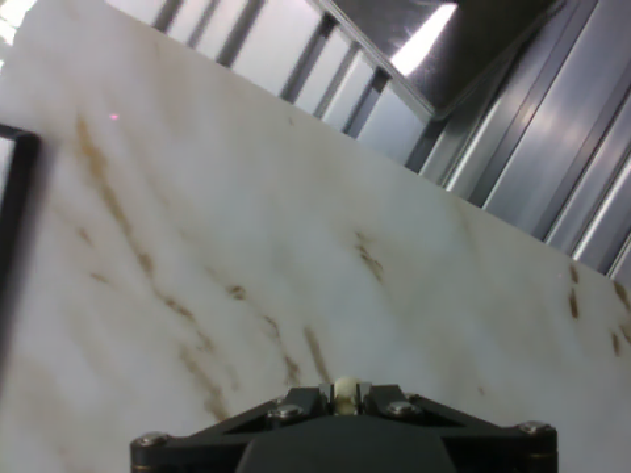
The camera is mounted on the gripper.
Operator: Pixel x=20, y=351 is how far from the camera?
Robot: 348 mm
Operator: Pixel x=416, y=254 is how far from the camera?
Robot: 328 mm
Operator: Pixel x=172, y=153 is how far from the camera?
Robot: 338 mm
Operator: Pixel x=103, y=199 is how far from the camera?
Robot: 341 mm
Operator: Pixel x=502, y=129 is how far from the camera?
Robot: 324 mm
